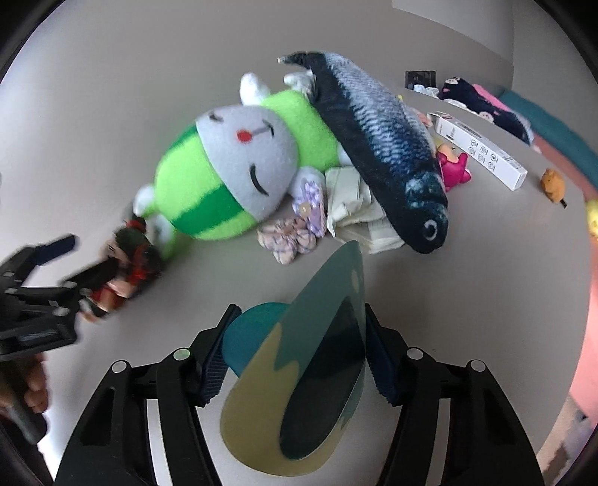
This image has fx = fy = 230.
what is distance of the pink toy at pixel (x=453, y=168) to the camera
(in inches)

Roughly 6.4 inches from the viewpoint.

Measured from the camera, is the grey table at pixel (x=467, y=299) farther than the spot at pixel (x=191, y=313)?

Nope

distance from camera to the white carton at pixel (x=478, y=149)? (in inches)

Its depth is about 7.6 inches.

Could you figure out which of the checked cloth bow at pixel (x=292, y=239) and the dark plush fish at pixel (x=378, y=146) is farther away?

The farther one is the checked cloth bow.

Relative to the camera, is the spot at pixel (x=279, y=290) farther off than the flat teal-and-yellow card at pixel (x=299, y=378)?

Yep

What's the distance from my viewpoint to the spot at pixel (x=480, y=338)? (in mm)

Its depth is about 102 millimetres.

